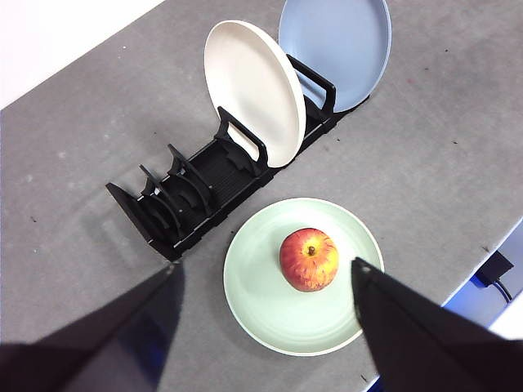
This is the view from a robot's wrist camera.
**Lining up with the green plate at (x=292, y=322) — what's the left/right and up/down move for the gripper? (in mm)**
31 mm to the right / 232 mm down.

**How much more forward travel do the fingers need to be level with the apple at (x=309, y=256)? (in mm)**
258 mm.

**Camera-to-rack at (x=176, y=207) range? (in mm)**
541 mm.

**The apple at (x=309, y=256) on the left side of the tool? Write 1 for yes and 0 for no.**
0

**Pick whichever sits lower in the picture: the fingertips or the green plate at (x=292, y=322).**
The green plate at (x=292, y=322).

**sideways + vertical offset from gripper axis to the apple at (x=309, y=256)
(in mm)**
47 mm to the right / 141 mm down.

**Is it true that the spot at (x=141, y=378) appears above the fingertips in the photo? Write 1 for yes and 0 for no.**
0.

